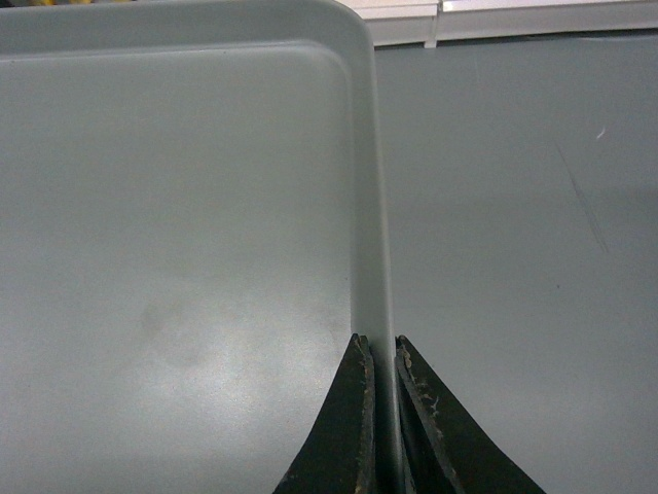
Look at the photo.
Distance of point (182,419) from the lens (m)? The camera is 0.102 metres from point (182,419).
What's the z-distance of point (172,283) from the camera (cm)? I'd estimate 11.7 centimetres.
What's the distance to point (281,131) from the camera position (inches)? About 5.6 inches.
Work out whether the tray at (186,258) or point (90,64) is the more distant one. Point (90,64) is the more distant one.
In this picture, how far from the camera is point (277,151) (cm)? About 13.8 centimetres.
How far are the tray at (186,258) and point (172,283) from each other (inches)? I get 0.3 inches.
